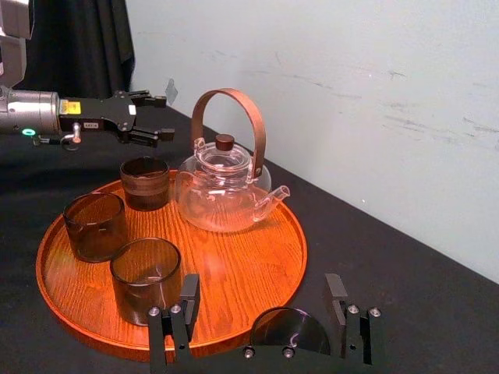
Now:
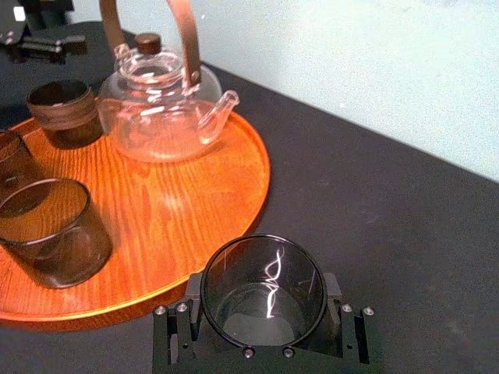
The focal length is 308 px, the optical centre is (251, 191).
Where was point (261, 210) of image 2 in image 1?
[300, 282]
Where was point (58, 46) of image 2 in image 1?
[155, 135]
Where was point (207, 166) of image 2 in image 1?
[255, 239]
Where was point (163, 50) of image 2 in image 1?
[234, 148]
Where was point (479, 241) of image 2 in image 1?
[480, 331]
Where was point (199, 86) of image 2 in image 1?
[258, 177]
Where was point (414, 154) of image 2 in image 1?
[424, 249]
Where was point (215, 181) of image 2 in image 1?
[261, 253]
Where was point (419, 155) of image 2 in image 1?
[428, 251]
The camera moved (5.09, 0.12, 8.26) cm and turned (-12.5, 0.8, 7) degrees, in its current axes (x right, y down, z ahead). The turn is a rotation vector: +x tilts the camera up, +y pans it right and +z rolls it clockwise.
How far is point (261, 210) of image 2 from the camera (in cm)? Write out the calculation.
Match in image 1: (300, 282)
Lens distortion: small
With the camera's turn undone = (300, 282) rotated by (12.5, -0.8, -7) degrees = (300, 206)
Disparity in x = 300 - 261 = 39 px
Pixels from centre = 300 - 251 = 49 px
Depth = (focal length * move right - pixels from centre * move ahead) / disparity = (308 * 5.09 - 49 * 8.26) / 39 = (1567.72 - 404.74) / 39 = 1162.98 / 39 = 29.8 cm
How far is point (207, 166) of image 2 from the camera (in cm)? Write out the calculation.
Match in image 1: (255, 239)
Lens distortion: small
With the camera's turn undone = (255, 239) rotated by (12.5, -0.8, -7) degrees = (252, 171)
Disparity in x = 252 - 207 = 45 px
Pixels from centre = 252 - 251 = 1 px
Depth = (focal length * move right - pixels from centre * move ahead) / disparity = (308 * 5.09 - 1 * 8.26) / 45 = (1567.72 - 8.26) / 45 = 1559.46 / 45 = 34.7 cm
